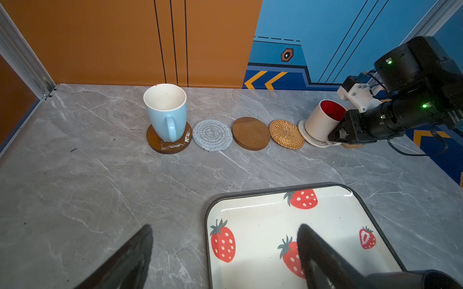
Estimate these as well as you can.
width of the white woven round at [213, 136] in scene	4.1 inches
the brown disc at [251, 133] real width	4.2 inches
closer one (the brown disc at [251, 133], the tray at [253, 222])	the tray
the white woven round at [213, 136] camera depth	16.8 inches
